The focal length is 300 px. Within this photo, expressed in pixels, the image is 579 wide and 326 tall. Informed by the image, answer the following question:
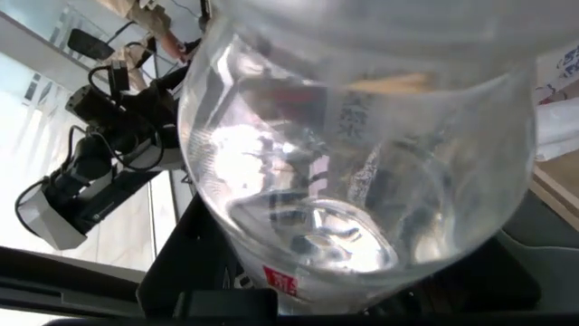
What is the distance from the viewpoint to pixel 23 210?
0.582 m

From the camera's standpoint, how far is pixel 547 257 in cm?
81.4

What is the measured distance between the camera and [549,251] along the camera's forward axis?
818mm
